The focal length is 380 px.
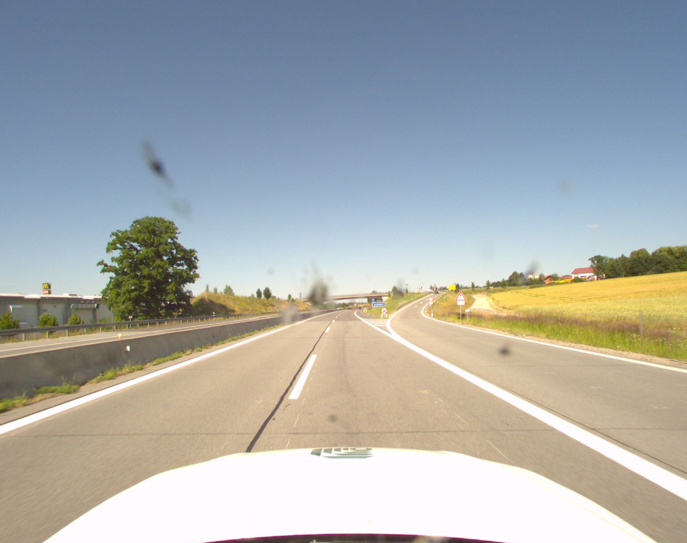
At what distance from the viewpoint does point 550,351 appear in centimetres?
1220

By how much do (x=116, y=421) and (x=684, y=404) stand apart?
8202 millimetres

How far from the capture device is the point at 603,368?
8.84 metres

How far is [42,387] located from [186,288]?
6773 cm

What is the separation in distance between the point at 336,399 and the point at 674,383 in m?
6.48

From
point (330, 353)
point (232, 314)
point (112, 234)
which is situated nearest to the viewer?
point (330, 353)

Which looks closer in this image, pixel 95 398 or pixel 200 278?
pixel 95 398

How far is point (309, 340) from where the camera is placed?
17001 mm

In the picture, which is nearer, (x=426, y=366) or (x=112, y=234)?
(x=426, y=366)

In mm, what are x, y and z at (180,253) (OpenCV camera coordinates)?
(-27015, -2836, 62101)

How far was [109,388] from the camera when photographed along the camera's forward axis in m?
7.04

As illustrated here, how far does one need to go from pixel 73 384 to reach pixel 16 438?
305cm

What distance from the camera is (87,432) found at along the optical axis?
14.8 feet

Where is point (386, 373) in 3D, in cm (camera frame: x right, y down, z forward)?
(97, 232, 846)

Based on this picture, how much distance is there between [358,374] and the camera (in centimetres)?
843

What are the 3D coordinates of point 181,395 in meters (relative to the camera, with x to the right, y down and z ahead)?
(-2.90, 2.19, 6.47)

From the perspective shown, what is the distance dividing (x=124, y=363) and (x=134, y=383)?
204 cm

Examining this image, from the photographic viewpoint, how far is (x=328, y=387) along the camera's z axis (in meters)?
7.01

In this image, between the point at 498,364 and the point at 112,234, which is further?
the point at 112,234

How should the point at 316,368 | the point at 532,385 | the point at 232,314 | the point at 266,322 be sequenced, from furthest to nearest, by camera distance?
the point at 232,314
the point at 266,322
the point at 316,368
the point at 532,385

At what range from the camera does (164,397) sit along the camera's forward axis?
6.25 metres

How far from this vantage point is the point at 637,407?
17.8 feet

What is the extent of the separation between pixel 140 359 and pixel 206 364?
184 centimetres
